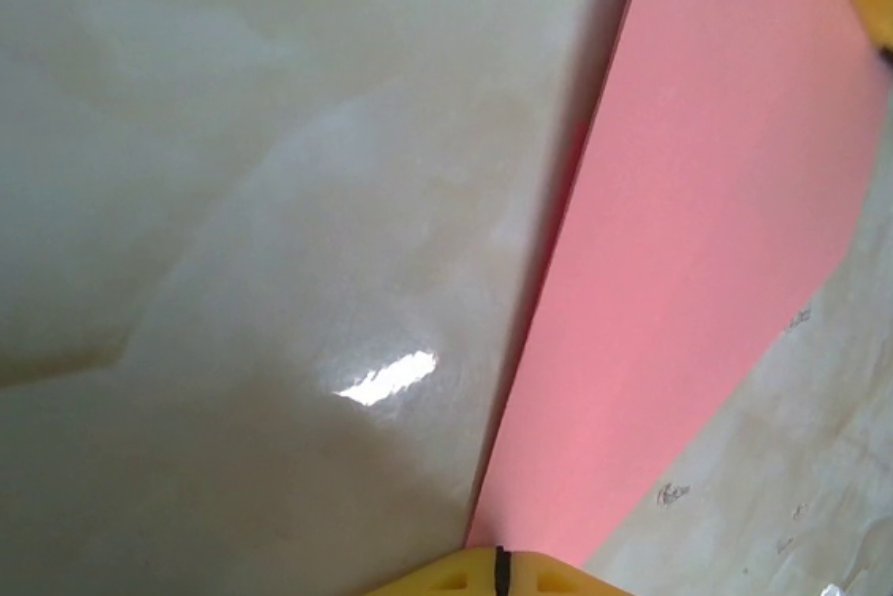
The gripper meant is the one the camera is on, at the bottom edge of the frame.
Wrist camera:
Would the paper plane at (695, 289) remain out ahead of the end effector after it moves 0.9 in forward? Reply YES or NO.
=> YES.
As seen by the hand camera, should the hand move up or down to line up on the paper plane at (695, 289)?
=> Up.
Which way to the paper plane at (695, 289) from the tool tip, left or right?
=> Right.
